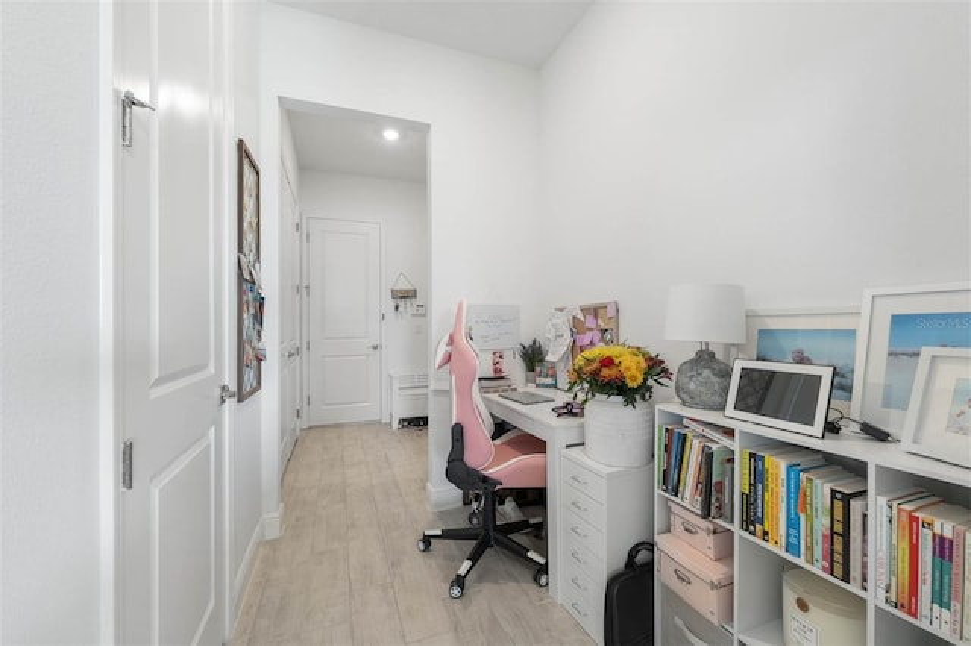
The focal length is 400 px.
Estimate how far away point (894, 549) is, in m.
0.87
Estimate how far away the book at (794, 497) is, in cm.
107.2
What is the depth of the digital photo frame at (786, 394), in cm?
117.5
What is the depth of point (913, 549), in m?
0.85
